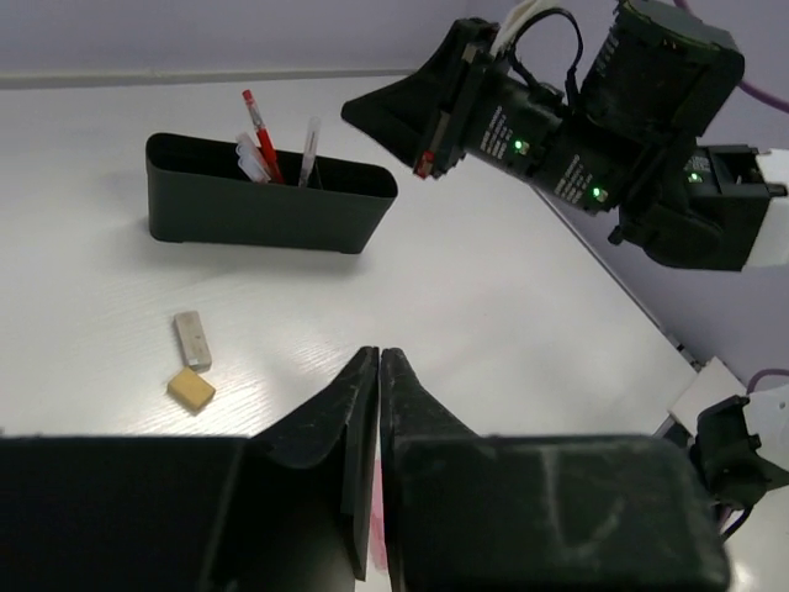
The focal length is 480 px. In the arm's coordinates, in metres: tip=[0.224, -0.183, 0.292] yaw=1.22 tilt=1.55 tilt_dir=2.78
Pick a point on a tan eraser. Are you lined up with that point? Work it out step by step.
Tan eraser: pixel (188, 387)
Where the gripper would land if lowered straight down: (242, 543)
Gap right in the picture ≈ -0.066 m
Gap up in the picture ≈ 0.109 m
Picture right, in the arm's axes = (cos(yaw), sin(yaw)) = (cos(1.22), sin(1.22)) = (0.344, 0.939)
Picture up, in the arm's axes = (-sin(yaw), cos(yaw)) = (-0.939, 0.344)
Move = gap right × picture right + gap up × picture up = -0.066 × (0.344, 0.939) + 0.109 × (-0.939, 0.344) = (-0.125, -0.024) m
Target = tip + move = (0.224, -0.183) + (-0.125, -0.024) = (0.099, -0.207) m
Distance to move = √((-0.125)² + (-0.024)²) = 0.127 m
Lined up (within 0.02 m)? 0.127 ≥ 0.02, so no
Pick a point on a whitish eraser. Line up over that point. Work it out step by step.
Whitish eraser: pixel (195, 352)
Where the gripper would land if lowered straight down: (242, 543)
Gap right in the picture ≈ -0.069 m
Gap up in the picture ≈ 0.143 m
Picture right, in the arm's axes = (cos(yaw), sin(yaw)) = (cos(1.22), sin(1.22)) = (0.344, 0.939)
Picture up, in the arm's axes = (-sin(yaw), cos(yaw)) = (-0.939, 0.344)
Move = gap right × picture right + gap up × picture up = -0.069 × (0.344, 0.939) + 0.143 × (-0.939, 0.344) = (-0.158, -0.016) m
Target = tip + move = (0.224, -0.183) + (-0.158, -0.016) = (0.066, -0.199) m
Distance to move = √((-0.158)² + (-0.016)²) = 0.159 m
Already lined up (within 0.02 m)? 0.159 ≥ 0.02, so no
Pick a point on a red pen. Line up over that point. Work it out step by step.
Red pen: pixel (269, 154)
Where the gripper would land if lowered straight down: (242, 543)
Gap right in the picture ≈ -0.050 m, after correcting for the viewing angle (in raw pixels, the point is right of the landing spot)
Gap up in the picture ≈ 0.315 m
Picture right, in the arm's axes = (cos(yaw), sin(yaw)) = (cos(1.22), sin(1.22)) = (0.344, 0.939)
Picture up, in the arm's axes = (-sin(yaw), cos(yaw)) = (-0.939, 0.344)
Move = gap right × picture right + gap up × picture up = -0.050 × (0.344, 0.939) + 0.315 × (-0.939, 0.344) = (-0.313, 0.061) m
Target = tip + move = (0.224, -0.183) + (-0.313, 0.061) = (-0.089, -0.122) m
Distance to move = √((-0.313)² + 0.061²) = 0.319 m
Already lined up (within 0.02 m)? 0.319 ≥ 0.02, so no
